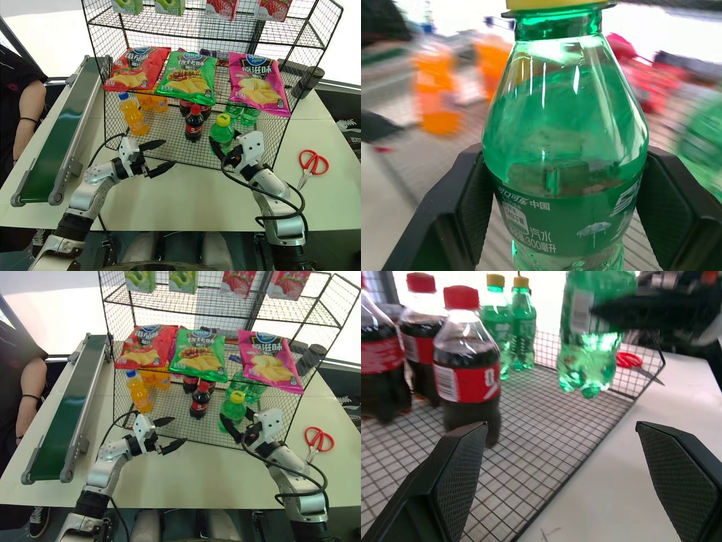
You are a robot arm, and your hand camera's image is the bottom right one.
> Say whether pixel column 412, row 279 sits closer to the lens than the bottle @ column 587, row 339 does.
no
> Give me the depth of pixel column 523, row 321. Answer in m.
approx. 0.382 m
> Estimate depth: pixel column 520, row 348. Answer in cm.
approx. 40.5 cm
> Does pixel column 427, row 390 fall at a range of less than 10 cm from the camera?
no
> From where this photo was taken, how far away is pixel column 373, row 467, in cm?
approx. 21.1 cm
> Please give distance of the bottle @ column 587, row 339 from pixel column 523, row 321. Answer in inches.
approx. 8.9 in
